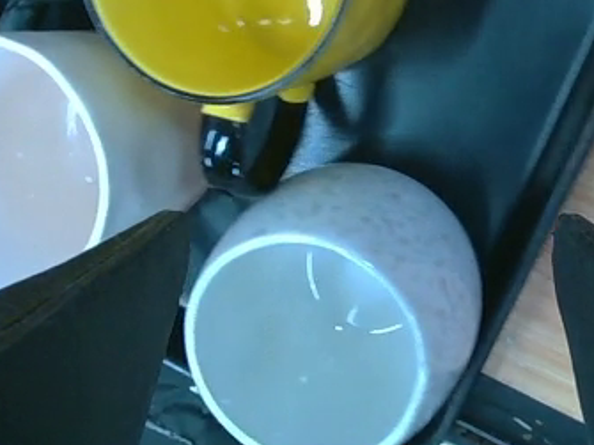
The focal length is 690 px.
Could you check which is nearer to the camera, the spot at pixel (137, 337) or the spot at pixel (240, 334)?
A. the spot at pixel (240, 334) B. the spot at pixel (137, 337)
B
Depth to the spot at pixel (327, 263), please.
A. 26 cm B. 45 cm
A
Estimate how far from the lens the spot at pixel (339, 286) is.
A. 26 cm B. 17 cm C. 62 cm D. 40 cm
A
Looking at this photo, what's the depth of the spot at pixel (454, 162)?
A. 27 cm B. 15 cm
A
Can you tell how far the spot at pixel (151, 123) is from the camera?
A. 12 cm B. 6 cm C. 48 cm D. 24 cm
D
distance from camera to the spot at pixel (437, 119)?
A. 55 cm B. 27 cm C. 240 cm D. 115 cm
B
